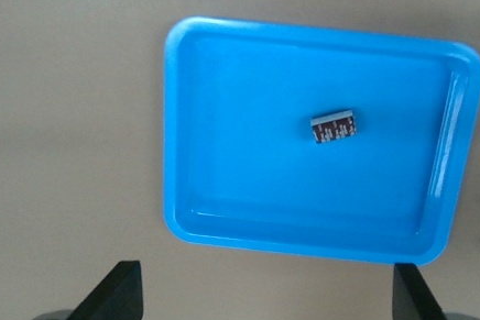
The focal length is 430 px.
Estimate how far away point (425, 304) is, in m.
0.121
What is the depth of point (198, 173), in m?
0.510
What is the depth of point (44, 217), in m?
0.533
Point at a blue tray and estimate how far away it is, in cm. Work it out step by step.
Position in the image: (250, 181)
Endpoints: (165, 126), (466, 157)
Size in pixels = √((466 - 165)² + (157 - 126)²) = 303 px
Actual size ≈ 33.0 cm
Distance from the camera = focal length · actual size / size in pixels = 430 · 33.0 / 303 = 46.8 cm
